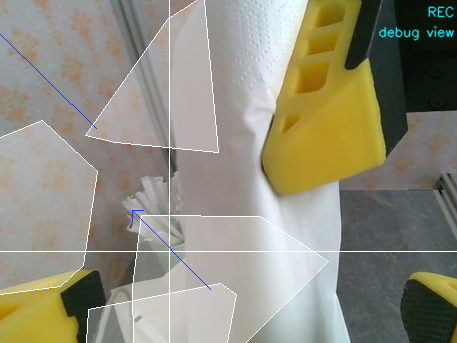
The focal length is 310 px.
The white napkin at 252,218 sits 23 mm from the gripper's fingertips.
